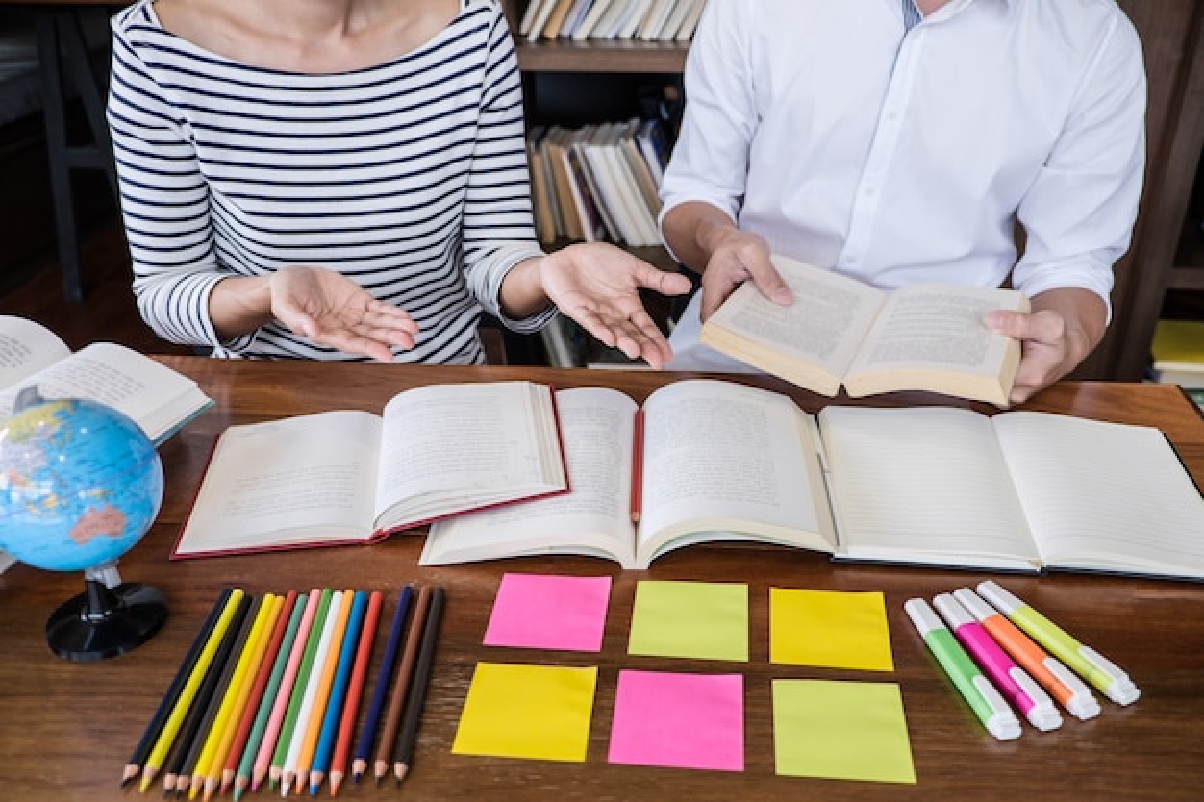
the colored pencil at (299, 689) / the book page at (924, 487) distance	48cm
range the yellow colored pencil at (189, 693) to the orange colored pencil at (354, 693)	10cm
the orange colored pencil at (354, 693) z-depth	105cm
